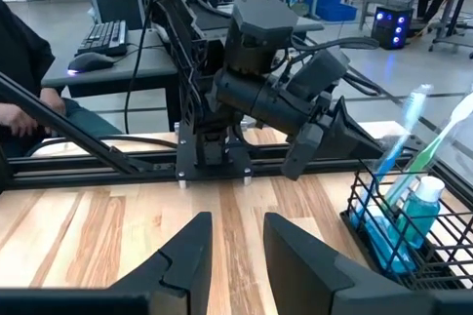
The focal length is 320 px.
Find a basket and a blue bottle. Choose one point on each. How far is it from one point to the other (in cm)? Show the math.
Basket: at (449, 263), depth ~ 30.6 cm
Blue bottle: at (401, 265), depth ~ 34.8 cm
Offset across the image ~ 2.6 cm
Depth offset = 34.8 - 30.6 = 4.2 cm
Straight-line distance = sqrt(offset across the image**2 + depth offset**2) = sqrt(2.6**2 + 4.2**2) = 4.9 cm
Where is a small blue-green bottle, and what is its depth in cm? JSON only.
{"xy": [420, 208], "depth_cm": 35.0}
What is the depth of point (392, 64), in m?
3.74
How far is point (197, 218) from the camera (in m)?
0.10
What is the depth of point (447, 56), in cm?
395.4
